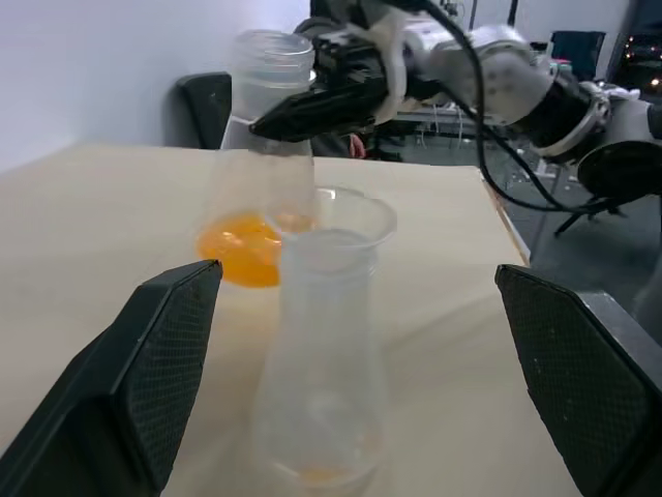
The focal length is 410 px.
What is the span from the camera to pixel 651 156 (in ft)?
0.979

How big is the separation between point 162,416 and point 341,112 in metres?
0.214

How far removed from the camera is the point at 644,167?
11.96 inches

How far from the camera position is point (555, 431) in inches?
2.95

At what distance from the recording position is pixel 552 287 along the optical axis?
0.253 feet

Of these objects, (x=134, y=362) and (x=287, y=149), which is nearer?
(x=134, y=362)

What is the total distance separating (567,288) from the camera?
7.4 centimetres

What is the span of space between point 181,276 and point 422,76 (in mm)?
255

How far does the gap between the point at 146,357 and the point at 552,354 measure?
0.235 feet

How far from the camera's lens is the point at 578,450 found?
2.70 inches

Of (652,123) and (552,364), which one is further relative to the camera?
(652,123)

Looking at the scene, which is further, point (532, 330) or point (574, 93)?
point (574, 93)

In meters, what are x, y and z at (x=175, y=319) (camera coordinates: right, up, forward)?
(-0.027, -0.012, 0.072)

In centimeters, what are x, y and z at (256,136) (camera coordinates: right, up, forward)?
(-4.3, 6.8, 24.1)

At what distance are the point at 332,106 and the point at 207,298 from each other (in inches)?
7.15

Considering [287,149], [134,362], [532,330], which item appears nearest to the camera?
[134,362]

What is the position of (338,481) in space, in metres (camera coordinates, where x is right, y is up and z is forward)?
(0.005, -0.123, 0.214)

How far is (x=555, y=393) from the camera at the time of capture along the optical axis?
7.5 centimetres

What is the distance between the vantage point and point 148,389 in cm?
6.2

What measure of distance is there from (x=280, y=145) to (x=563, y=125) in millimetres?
220

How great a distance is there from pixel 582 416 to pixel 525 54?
291mm

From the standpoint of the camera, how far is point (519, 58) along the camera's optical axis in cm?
28.4

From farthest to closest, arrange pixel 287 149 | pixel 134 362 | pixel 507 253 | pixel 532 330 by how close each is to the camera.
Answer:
pixel 507 253
pixel 287 149
pixel 532 330
pixel 134 362
